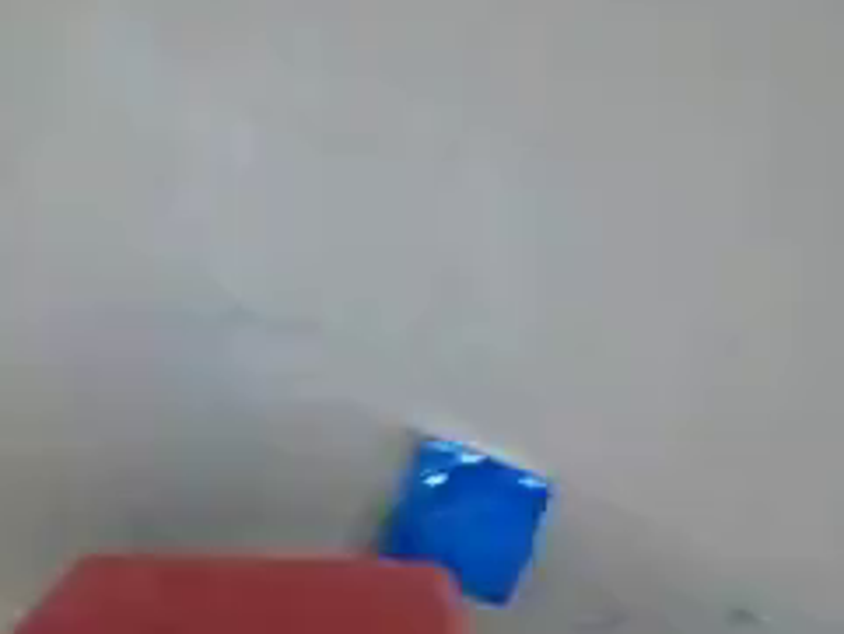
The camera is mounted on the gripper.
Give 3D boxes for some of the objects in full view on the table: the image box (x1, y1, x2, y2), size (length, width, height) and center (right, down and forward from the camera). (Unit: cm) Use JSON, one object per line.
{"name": "blue cube", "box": [378, 438, 553, 606], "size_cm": [3.1, 3.1, 3.6], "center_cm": [0.9, 4.7, 32.2]}

